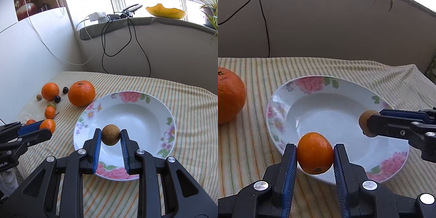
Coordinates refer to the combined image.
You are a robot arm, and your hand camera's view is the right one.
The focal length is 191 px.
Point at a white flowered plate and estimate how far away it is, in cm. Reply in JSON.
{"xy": [285, 98], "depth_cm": 23.5}
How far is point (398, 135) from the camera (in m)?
0.143
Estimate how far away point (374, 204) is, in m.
0.067
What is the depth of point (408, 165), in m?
0.221
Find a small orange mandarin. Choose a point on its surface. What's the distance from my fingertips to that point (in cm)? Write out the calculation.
Where the fingertips would meet: at (314, 150), depth ~ 13.1 cm
Small orange mandarin: at (314, 153), depth ~ 11.3 cm
Ahead = object depth - fingertip depth = 11.3 - 13.1 = -1.8 cm
Right of the fingertips ~ 0.0 cm
Down from the fingertips ~ -0.3 cm
Distance = sqrt(ahead**2 + right**2 + down**2) = sqrt((-1.8)**2 + 0.0**2 + (-0.3)**2) = 1.8 cm
